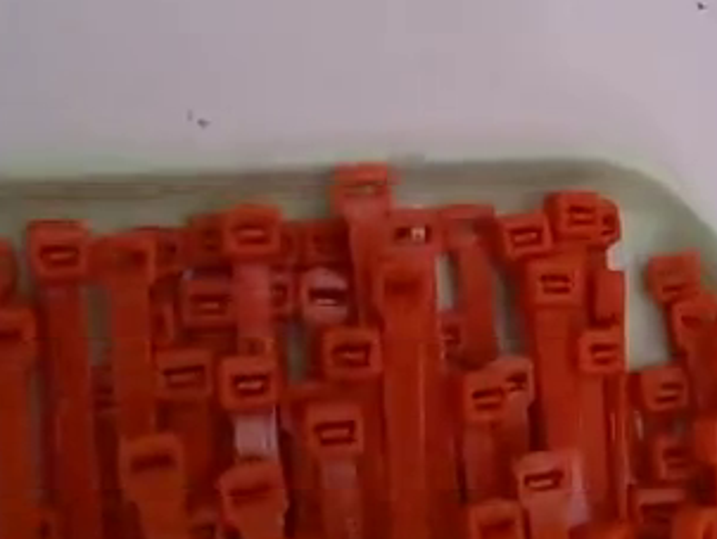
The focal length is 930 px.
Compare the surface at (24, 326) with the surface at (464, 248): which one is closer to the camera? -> the surface at (24, 326)
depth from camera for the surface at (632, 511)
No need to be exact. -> 15cm
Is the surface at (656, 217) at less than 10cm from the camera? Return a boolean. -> false
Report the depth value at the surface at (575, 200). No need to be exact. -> 16cm
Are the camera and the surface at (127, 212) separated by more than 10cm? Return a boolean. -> true
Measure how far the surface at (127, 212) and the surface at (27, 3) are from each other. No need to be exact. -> 4cm
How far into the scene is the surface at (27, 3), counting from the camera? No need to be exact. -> 16cm
